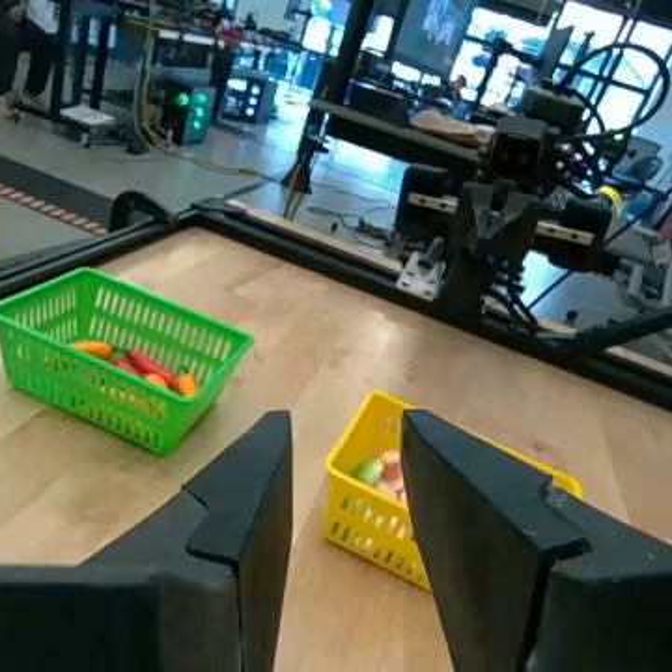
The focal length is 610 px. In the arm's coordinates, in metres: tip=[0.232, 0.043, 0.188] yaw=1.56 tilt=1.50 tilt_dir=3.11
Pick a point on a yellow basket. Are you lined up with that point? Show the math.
Yellow basket: at (368, 523)
Spot straight below the gripper: below the image
Offset right in the image ≈ 0.082 m
Offset up in the image ≈ 0.178 m
Image right, in the arm's axes = (cos(yaw), sin(yaw)) = (cos(1.56), sin(1.56)) = (0.011, 1.000)
Image up, in the arm's axes = (-sin(yaw), cos(yaw)) = (-1.000, 0.011)
Move = offset right × image right + offset up × image up = 0.082 × (0.011, 1.000) + 0.178 × (-1.000, 0.011) = (-0.177, 0.084) m
Target = tip + move = (0.232, 0.043) + (-0.177, 0.084) = (0.055, 0.127) m
Distance to move = √((-0.177)² + 0.084²) = 0.196 m
Lined up (within 0.02 m)? 0.196 ≥ 0.02, so no
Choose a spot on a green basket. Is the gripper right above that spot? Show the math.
Green basket: at (83, 307)
Spot straight below the gripper: below the image
Offset right in the image ≈ -0.135 m
Offset up in the image ≈ 0.352 m
Image right, in the arm's axes = (cos(yaw), sin(yaw)) = (cos(1.56), sin(1.56)) = (0.011, 1.000)
Image up, in the arm's axes = (-sin(yaw), cos(yaw)) = (-1.000, 0.011)
Move = offset right × image right + offset up × image up = -0.135 × (0.011, 1.000) + 0.352 × (-1.000, 0.011) = (-0.353, -0.131) m
Target = tip + move = (0.232, 0.043) + (-0.353, -0.131) = (-0.121, -0.088) m
Distance to move = √((-0.353)² + (-0.131)²) = 0.377 m
Lined up (within 0.02 m)? 0.377 ≥ 0.02, so no
